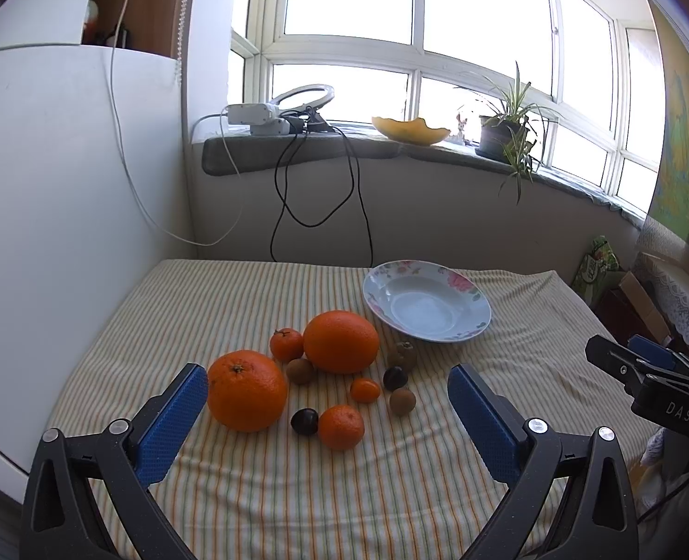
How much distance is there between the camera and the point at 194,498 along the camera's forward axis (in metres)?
0.151

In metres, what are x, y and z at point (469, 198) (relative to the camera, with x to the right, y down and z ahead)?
(0.299, -0.194, 0.613)

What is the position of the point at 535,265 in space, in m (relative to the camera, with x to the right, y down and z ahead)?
(0.583, -0.044, 0.729)

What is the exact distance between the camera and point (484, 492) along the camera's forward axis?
17.3 cm

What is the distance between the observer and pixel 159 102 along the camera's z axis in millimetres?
372

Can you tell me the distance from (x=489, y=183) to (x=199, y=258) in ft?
2.395

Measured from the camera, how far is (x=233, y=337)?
0.316m

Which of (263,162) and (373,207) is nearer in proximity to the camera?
(263,162)

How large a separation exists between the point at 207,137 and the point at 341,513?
67.9 centimetres

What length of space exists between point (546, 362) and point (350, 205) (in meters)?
0.484

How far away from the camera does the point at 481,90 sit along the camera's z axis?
1089 millimetres

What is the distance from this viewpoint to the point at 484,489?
175mm

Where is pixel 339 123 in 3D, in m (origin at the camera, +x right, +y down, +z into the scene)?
(-0.014, -0.691, 1.132)

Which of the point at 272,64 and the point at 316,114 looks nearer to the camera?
the point at 316,114

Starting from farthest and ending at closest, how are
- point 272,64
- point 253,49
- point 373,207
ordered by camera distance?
point 272,64 > point 253,49 > point 373,207

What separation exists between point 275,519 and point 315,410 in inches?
4.40

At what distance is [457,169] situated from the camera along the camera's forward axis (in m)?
0.576

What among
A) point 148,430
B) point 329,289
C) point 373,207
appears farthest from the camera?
point 373,207

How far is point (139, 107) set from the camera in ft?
1.032

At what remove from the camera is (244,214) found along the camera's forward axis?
59.5 centimetres

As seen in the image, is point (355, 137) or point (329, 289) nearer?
point (329, 289)

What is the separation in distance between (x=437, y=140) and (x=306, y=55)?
86.8 centimetres

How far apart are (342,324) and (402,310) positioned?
0.135 m
